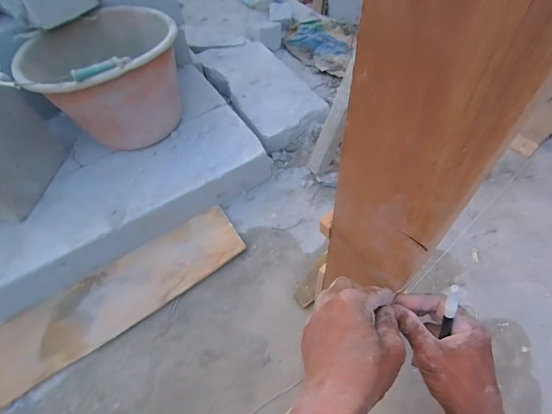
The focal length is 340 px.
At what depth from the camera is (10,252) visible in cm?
67.2

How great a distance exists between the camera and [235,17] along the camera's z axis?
1.324 meters

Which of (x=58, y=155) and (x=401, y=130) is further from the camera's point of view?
(x=58, y=155)

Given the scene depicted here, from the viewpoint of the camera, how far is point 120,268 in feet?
2.410

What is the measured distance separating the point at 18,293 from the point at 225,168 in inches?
17.66

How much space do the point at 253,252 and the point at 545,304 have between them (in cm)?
60.3

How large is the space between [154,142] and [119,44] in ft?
0.787

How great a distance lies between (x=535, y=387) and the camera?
55.7cm

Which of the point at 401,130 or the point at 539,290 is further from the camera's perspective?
the point at 539,290

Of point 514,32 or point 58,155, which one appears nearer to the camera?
point 514,32

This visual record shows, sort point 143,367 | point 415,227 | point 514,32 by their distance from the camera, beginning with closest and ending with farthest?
point 514,32, point 415,227, point 143,367

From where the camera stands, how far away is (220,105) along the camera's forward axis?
0.870 m

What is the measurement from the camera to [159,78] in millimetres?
687

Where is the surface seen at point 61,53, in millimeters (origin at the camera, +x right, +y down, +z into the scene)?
(-446, -322, 749)

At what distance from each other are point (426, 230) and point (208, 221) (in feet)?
1.912

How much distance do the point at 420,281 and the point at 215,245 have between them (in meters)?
0.438

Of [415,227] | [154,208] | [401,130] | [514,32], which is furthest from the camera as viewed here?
[154,208]

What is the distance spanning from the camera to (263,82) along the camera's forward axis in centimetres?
96.3

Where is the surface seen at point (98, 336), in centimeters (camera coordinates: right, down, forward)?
(-32.8, 24.1, 66.1)

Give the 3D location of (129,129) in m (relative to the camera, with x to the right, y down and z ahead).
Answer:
(-0.304, -0.162, 0.738)

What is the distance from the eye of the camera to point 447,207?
22.9cm

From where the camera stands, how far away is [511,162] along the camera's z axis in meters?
0.824

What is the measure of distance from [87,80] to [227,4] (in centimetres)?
100.5
